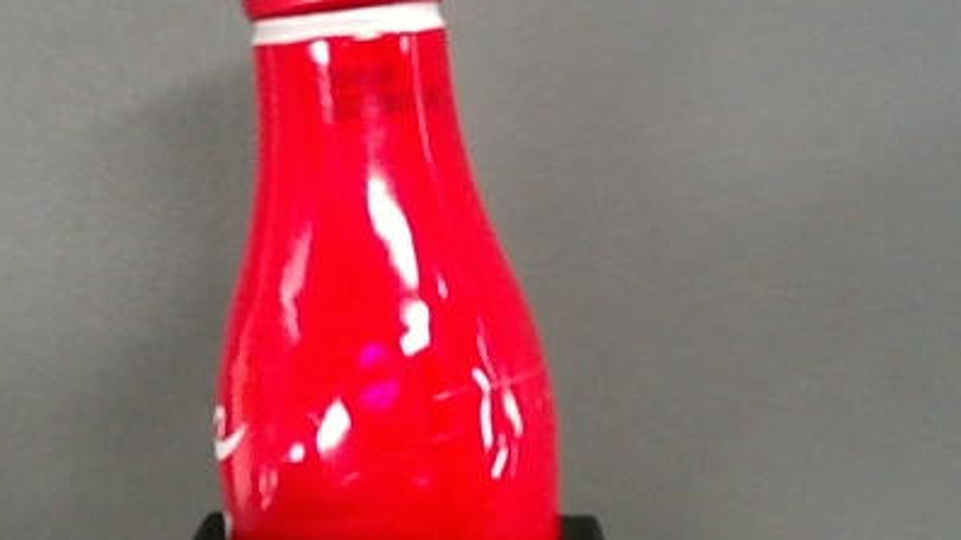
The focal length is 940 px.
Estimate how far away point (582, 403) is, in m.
0.25
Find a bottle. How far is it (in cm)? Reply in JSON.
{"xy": [386, 420], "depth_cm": 12.3}
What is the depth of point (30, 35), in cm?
20.7
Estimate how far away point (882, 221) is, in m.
0.25
